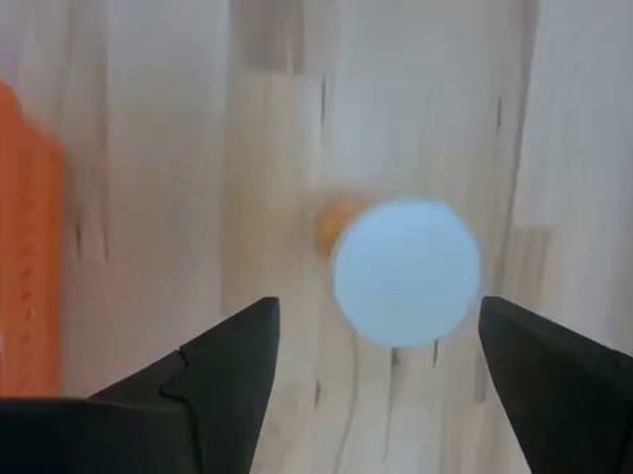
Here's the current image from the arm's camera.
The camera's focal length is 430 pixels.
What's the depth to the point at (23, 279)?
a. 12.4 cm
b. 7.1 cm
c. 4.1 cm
a
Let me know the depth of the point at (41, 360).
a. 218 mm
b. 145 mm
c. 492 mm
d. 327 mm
b
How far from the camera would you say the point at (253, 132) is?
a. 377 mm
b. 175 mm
b
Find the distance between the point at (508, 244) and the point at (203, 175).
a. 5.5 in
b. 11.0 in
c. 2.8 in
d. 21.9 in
a
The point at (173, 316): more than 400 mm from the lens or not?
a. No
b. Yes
a
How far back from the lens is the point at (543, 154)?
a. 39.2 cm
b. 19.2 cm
b
